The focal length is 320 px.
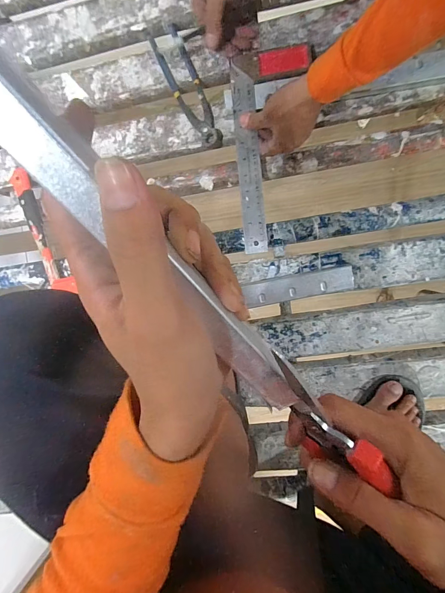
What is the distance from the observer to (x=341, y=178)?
197.3 cm

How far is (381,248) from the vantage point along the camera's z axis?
0.520 metres

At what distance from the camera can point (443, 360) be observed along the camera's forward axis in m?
0.533

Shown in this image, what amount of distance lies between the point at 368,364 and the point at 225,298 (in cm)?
47.7

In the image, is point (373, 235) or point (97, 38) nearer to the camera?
point (97, 38)

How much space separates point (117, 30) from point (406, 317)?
684mm

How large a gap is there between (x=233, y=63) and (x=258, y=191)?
0.661 feet

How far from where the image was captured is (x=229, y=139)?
52.3cm

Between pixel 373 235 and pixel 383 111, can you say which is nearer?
pixel 383 111

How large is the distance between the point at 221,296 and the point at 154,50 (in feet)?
1.856

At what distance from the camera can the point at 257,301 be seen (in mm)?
520

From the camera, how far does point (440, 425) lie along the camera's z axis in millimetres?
545

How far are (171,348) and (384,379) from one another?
1.693 ft

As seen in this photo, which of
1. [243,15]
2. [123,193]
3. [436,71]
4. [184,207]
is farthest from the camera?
[243,15]

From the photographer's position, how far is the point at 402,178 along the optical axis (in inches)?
77.86

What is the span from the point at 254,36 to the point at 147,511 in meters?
0.623

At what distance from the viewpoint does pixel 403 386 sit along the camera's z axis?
0.526 meters

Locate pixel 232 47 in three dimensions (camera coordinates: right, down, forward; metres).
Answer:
(0.016, -0.389, 0.489)

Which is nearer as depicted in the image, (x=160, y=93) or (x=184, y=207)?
(x=184, y=207)

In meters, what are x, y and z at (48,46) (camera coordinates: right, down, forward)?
(-0.309, -0.444, 0.558)

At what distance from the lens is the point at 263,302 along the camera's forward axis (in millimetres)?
520

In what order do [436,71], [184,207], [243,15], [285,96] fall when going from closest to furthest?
[184,207], [285,96], [436,71], [243,15]

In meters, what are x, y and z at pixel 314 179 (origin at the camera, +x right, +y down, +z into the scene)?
(0.568, -0.722, 1.949)
